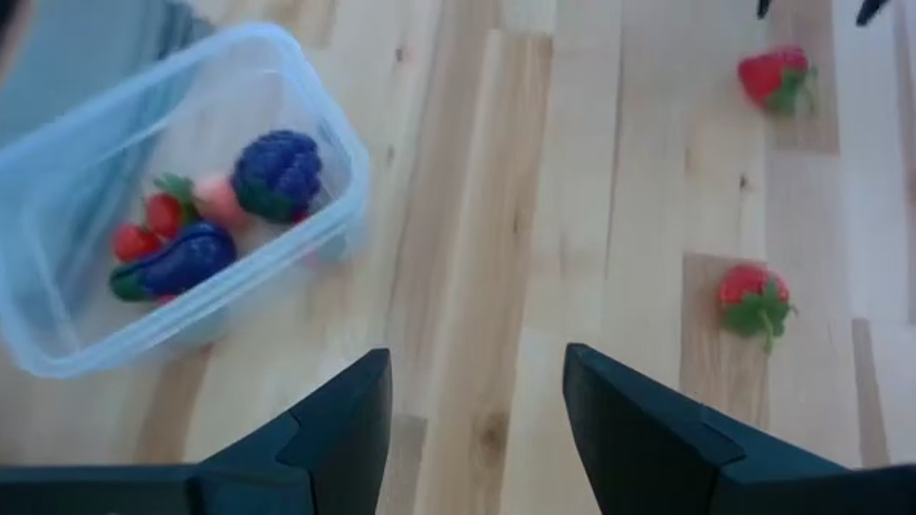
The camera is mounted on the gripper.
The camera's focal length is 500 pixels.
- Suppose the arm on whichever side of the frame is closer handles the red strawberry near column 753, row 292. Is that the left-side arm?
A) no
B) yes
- A
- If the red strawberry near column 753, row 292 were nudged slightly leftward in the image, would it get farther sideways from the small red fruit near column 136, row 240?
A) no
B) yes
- A
